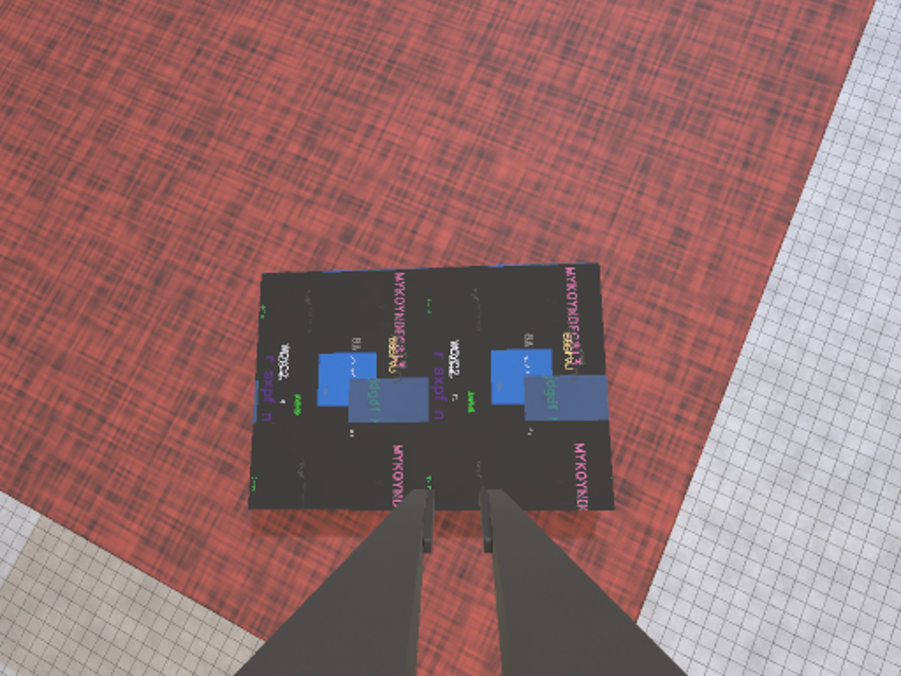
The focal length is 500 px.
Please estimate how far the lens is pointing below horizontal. 79°
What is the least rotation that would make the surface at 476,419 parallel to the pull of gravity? 90°
